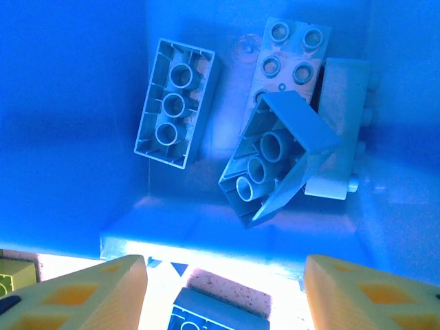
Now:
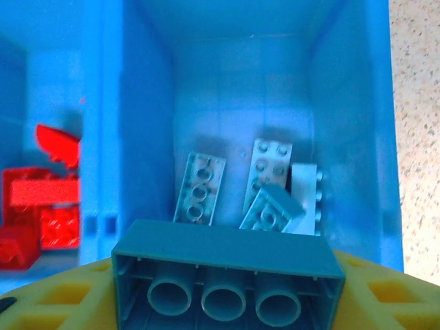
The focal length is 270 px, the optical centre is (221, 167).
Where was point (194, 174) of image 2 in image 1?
[169, 76]
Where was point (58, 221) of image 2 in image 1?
out of view
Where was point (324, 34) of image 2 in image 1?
out of view
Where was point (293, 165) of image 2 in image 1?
[329, 63]
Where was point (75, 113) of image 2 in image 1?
out of view
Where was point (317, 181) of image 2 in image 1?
[369, 90]
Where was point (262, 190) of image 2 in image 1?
[265, 97]
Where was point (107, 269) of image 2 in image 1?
on the gripper
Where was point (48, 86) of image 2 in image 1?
out of view
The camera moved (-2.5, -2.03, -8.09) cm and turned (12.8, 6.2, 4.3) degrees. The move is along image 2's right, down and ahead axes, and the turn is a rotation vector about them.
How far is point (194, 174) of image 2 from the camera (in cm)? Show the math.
Same point in image 1: (169, 76)
Lens distortion: small
Corrected for the turn = (169, 76) rotated by (-12.8, -6.2, -4.3) degrees = (137, 143)
Shift in x = 137 - 194 = -57 px
Pixels from centre = 137 - 221 = -84 px
Depth = (focal length × move right - pixels from centre × move ahead) / shift = (270 × (-2.5) - (-84) × (-8.09)) / (-57) = (-675 - 679.56) / (-57) = -1354.56 / (-57) = 23.8 cm
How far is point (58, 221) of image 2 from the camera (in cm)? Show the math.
Same point in image 1: out of view, so can't triangulate
Estimated depth ≈ 21.8 cm
